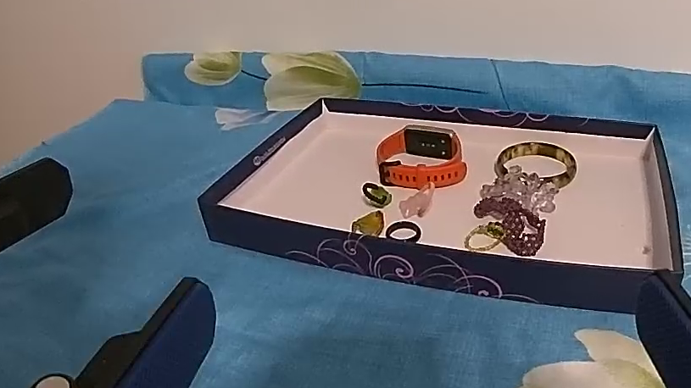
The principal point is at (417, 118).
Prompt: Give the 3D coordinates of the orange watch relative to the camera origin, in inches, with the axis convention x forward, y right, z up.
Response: 16.7, -0.3, -0.1

